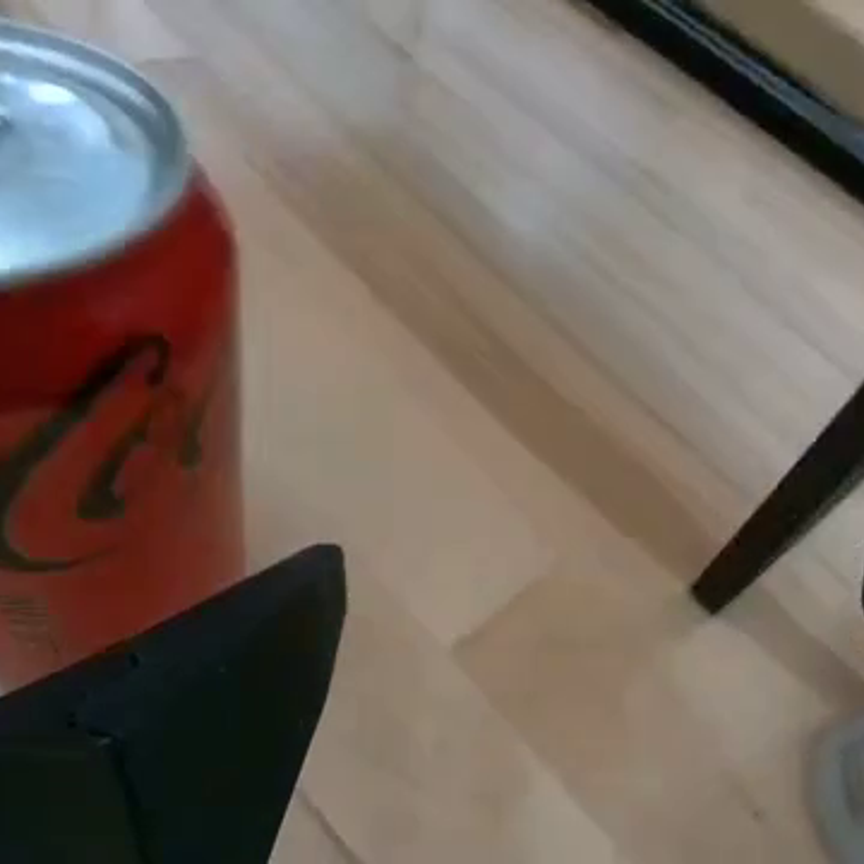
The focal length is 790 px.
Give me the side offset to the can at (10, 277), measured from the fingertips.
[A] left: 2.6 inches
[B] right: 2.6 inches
A
